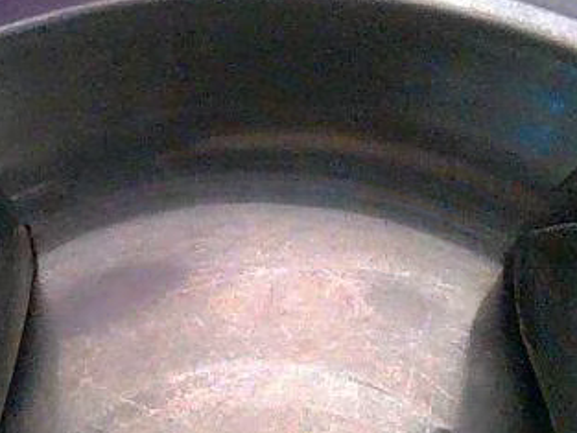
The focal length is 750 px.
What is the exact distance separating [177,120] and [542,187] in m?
0.051

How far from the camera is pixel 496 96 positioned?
0.102 meters

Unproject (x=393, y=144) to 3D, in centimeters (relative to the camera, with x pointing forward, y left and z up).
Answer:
(10.9, -1.5, 1.0)

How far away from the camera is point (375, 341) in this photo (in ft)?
0.341

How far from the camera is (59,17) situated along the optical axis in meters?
0.092

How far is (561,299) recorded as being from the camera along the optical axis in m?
0.091

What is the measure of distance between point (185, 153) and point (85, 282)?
0.078 feet

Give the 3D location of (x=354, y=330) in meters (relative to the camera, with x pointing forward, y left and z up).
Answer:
(0.105, -0.009, -0.016)

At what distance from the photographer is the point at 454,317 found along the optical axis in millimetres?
106

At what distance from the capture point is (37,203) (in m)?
0.103

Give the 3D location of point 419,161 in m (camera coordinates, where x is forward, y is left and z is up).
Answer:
(0.109, -0.018, 0.008)

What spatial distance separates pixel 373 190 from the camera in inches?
4.42

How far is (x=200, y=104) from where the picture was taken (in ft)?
0.348

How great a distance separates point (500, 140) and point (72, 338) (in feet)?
0.209

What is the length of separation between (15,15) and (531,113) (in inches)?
2.68

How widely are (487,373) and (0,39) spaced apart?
76 millimetres

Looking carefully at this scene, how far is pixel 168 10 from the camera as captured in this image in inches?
3.81
